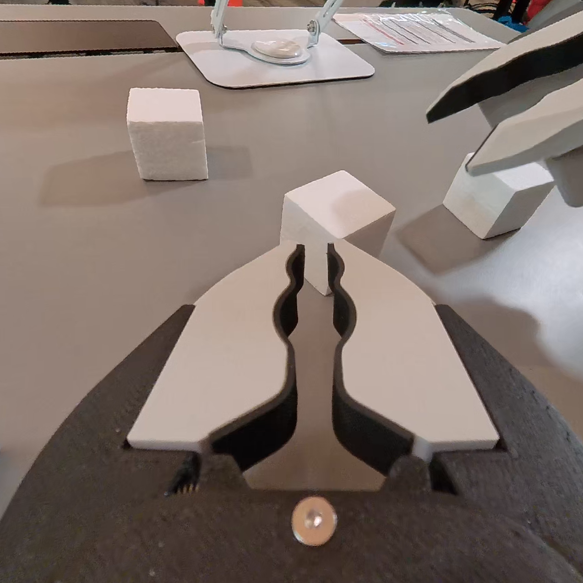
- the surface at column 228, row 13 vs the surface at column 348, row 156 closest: the surface at column 348, row 156
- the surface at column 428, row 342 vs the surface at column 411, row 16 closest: the surface at column 428, row 342
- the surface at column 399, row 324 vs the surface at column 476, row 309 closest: the surface at column 399, row 324
